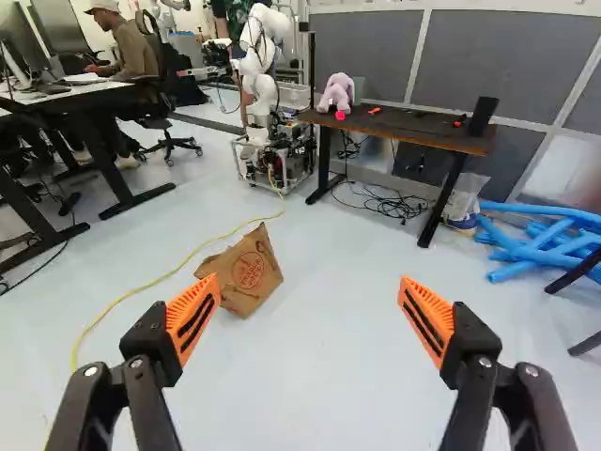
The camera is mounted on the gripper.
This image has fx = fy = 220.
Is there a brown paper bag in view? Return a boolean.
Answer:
true
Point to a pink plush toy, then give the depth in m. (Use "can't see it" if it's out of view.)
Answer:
(x=336, y=90), 1.418 metres
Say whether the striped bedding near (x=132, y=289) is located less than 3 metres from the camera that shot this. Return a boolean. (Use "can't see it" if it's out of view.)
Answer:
can't see it
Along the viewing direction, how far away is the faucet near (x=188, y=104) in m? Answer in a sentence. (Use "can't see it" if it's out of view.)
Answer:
can't see it
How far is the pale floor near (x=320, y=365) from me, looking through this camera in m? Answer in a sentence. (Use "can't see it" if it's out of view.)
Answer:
The pale floor near (x=320, y=365) sits about 0.902 metres away.
